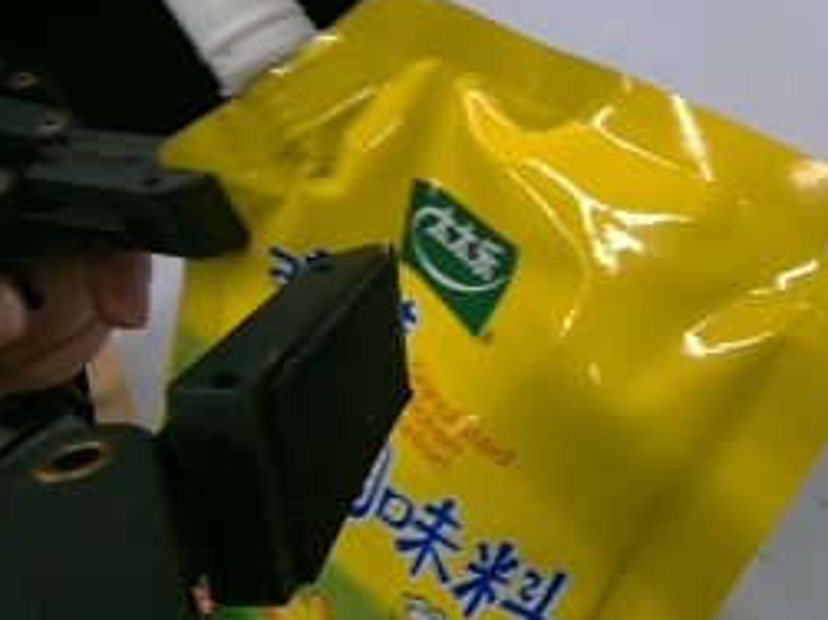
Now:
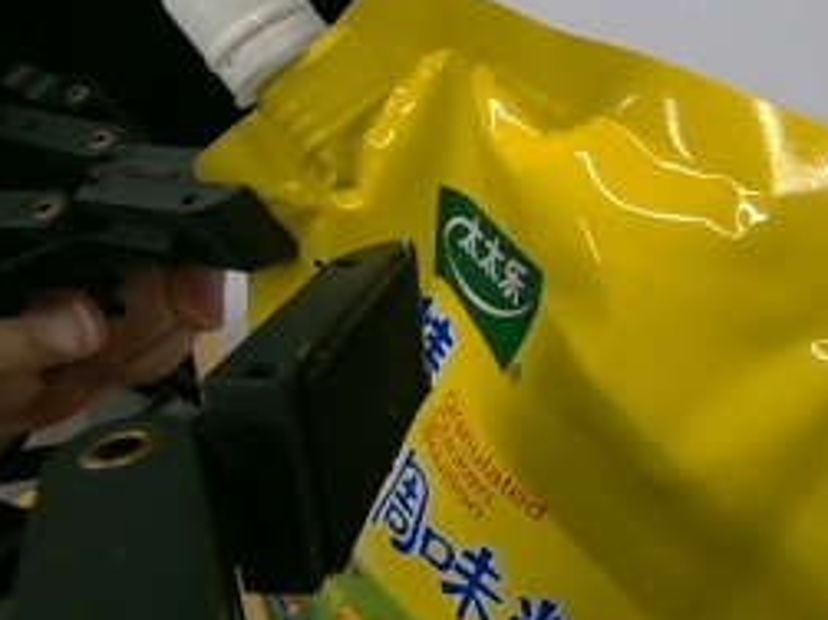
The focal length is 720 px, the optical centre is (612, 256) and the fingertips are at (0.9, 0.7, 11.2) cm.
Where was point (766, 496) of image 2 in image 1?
[703, 435]
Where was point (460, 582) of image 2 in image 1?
[417, 536]
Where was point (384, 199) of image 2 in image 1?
[359, 188]
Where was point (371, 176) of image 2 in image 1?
[349, 166]
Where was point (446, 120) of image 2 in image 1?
[427, 121]
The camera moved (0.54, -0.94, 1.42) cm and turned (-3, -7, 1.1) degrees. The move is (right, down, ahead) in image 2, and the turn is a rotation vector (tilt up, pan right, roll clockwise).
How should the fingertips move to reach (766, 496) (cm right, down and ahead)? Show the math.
In image 1: (703, 435)
Lens distortion: small
Corrected for the turn = (703, 435) rotated by (3, 7, -1.1) degrees = (796, 396)
Shift in y = 396 - 496 = -100 px
Pixels from centre = 396 - 256 = 140 px
Depth = (focal length * move down - pixels from centre * move ahead) / shift = (720 * (-0.94) - 140 * 1.42) / (-100) = (-676.8 - 198.8) / (-100) = -875.6 / (-100) = 8.8 cm
Right of the camera = (x - centre x) * depth / focal length = (766 - 612) * 8.8 / 720 = 1.9 cm
Down from the camera = (y - centre y) * depth / focal length = (496 - 256) * 8.8 / 720 = 2.9 cm
Offset = (right, down, depth) - fingertips = (1.9, 2.9, 8.8) - (0.9, 0.7, 11.2) = (1.0, 2.2, -2.4) cm
Between the fingers? maybe
